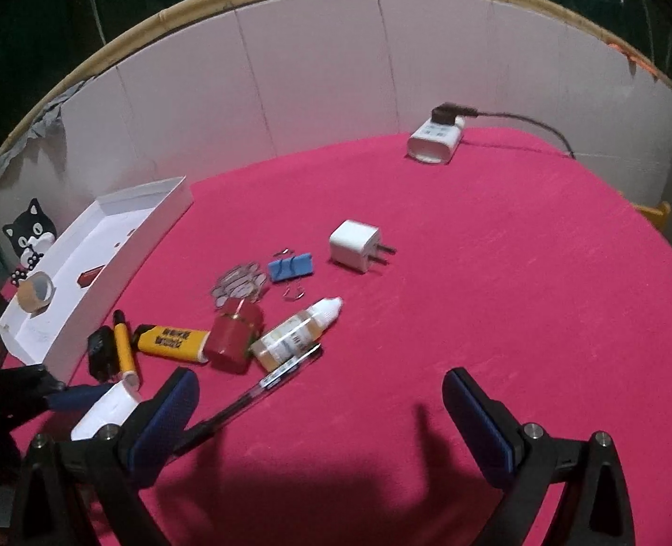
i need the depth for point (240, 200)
332 millimetres.
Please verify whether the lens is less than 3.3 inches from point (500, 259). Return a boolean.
False
